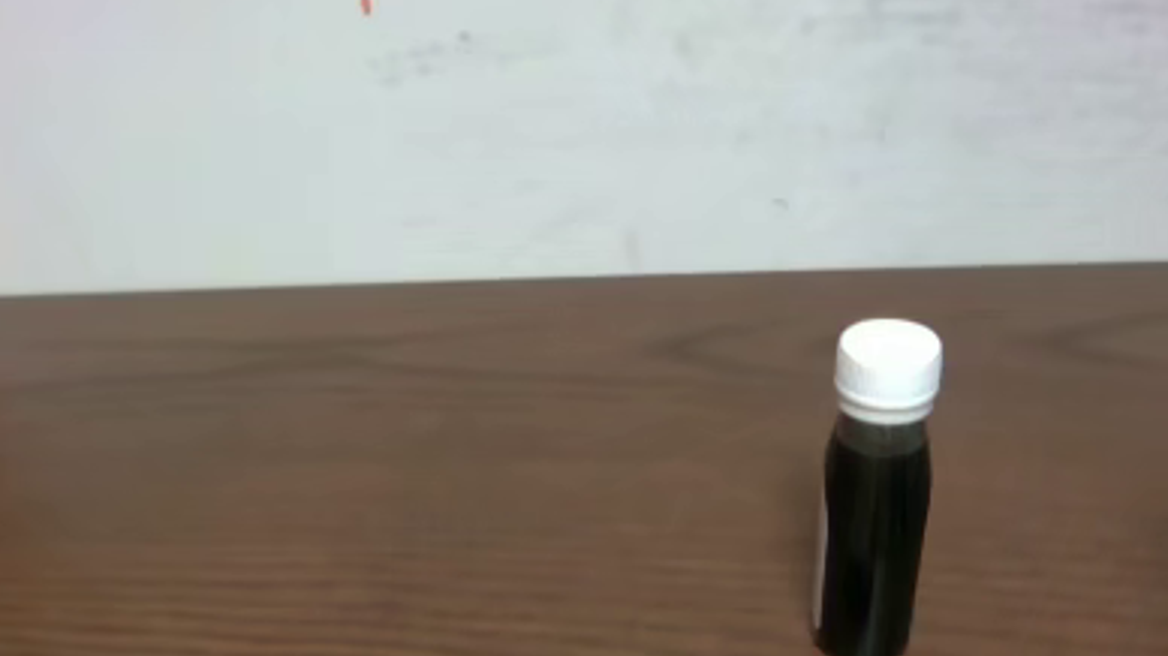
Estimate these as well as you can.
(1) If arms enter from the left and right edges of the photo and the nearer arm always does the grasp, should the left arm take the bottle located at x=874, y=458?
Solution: No.
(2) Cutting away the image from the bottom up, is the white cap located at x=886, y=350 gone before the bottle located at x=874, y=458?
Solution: No.
